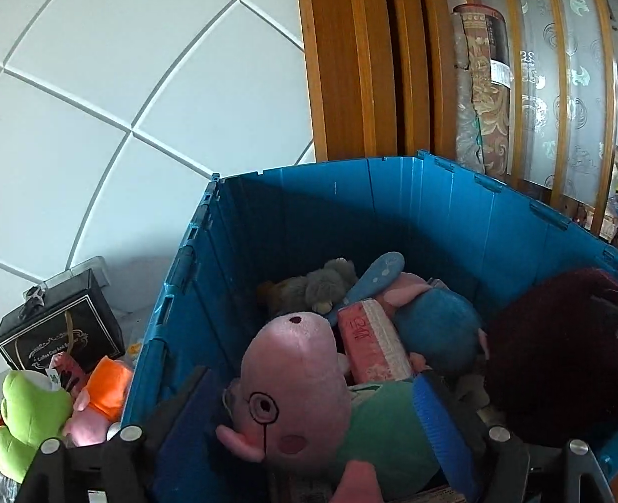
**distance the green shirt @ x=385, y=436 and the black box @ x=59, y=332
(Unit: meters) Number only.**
0.60

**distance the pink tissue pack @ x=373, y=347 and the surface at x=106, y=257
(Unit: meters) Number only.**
0.65

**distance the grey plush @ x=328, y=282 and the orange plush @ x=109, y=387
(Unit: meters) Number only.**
0.38

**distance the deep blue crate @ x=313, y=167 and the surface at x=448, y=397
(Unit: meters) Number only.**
0.49

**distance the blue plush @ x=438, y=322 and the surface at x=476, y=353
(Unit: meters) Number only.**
0.06

